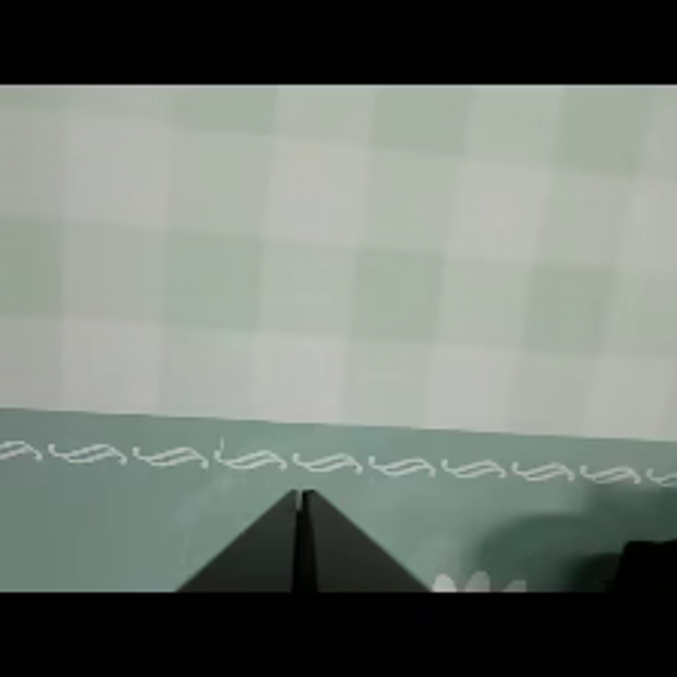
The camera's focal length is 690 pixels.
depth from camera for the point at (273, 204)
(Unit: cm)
Looks like 29.1 centimeters.

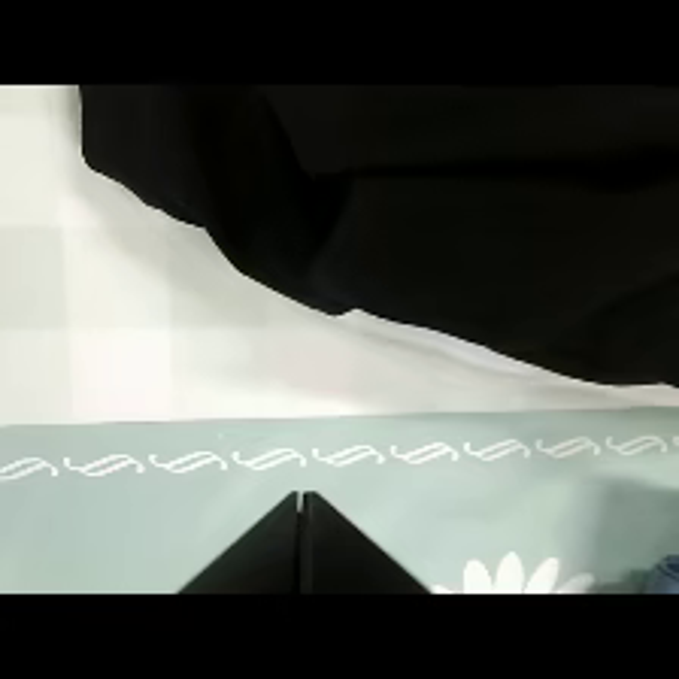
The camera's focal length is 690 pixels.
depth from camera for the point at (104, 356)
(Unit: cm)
Looks like 29.0 centimeters.

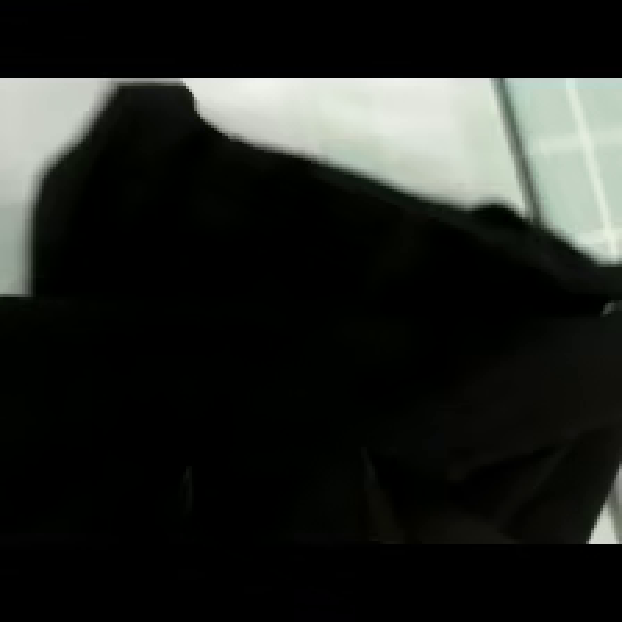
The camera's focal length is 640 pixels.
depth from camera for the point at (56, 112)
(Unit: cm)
Looks like 26.5 centimeters.

